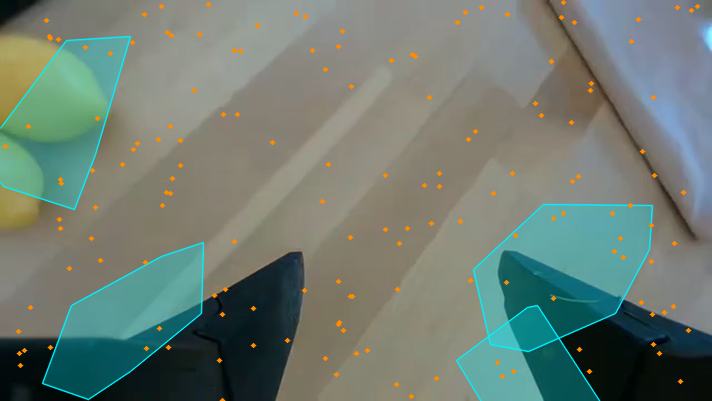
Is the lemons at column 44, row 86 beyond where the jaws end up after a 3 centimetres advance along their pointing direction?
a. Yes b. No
a.
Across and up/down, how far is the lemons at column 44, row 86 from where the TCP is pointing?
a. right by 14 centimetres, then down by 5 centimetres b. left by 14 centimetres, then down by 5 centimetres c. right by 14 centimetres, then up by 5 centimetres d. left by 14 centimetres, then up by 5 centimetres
d.
